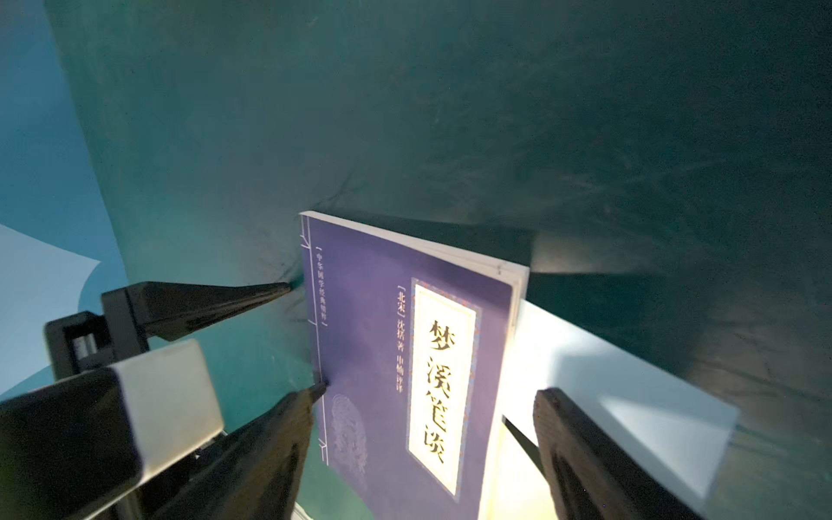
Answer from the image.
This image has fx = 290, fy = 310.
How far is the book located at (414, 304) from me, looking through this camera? 135 mm.
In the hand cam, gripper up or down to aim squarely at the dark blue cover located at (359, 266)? Up.
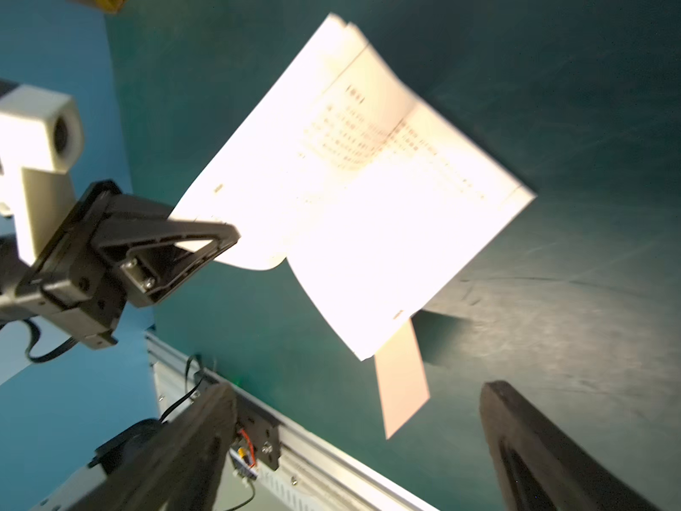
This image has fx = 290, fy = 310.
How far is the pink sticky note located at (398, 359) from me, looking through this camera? 233 mm.
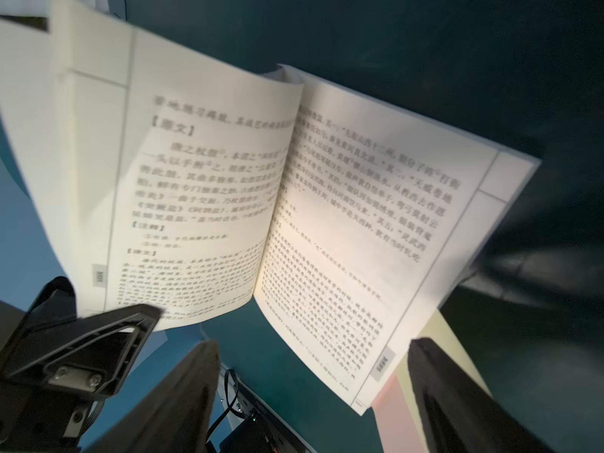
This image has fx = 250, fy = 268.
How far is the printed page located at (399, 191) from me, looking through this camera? 115 mm.
